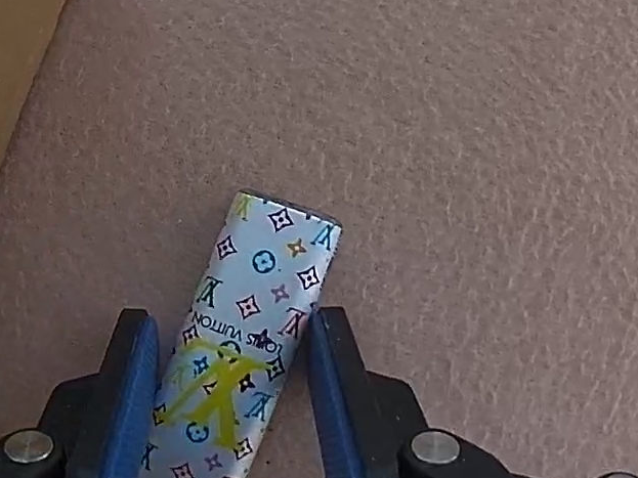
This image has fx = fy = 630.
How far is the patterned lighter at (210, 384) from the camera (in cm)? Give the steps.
Real size ≈ 2.1 cm
Edges: (167, 367), (272, 409)
Size in the image = √((272 - 167)² + (409 - 367)²) = 113 px
Distance = focal length × real size / size in the image = 630 × 2.1 / 113 = 11.7 cm
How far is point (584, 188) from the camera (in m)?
0.128
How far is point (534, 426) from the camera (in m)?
0.118
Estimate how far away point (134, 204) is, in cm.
13.3
